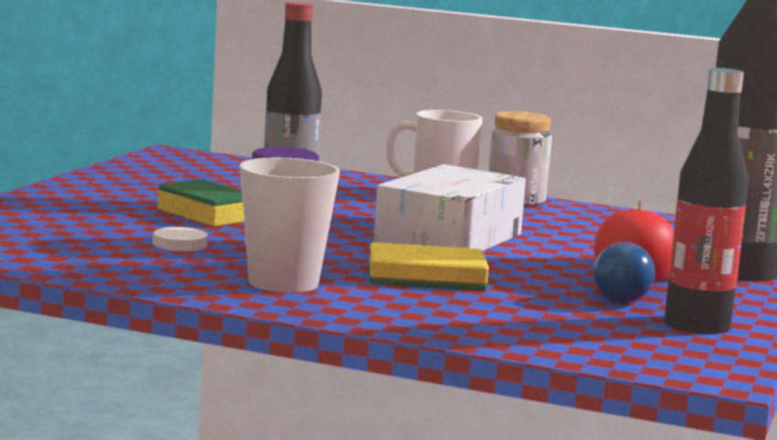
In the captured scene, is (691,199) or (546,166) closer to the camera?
(691,199)

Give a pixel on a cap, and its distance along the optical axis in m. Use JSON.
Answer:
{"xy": [180, 238], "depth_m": 1.622}

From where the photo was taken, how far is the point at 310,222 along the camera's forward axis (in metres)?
1.482

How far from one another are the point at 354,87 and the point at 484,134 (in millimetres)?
195

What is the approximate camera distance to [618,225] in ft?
5.159

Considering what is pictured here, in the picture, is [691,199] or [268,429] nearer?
[691,199]

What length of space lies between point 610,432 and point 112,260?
2.982ft

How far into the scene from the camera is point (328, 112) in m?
2.281

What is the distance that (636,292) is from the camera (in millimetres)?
1517

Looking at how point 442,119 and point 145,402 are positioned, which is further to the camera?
point 145,402

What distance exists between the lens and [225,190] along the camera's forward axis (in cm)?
177.4

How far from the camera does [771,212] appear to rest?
164.1cm

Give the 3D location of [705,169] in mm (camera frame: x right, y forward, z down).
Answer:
(275, 1430, -44)

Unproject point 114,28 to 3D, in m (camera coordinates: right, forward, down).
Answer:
(-0.799, 4.785, -0.556)

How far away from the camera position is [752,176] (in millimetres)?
1629

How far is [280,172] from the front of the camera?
5.072ft

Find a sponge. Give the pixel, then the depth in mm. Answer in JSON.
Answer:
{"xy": [202, 202], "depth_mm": 1732}

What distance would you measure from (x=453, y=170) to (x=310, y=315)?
405 mm

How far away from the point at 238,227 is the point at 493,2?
3803mm
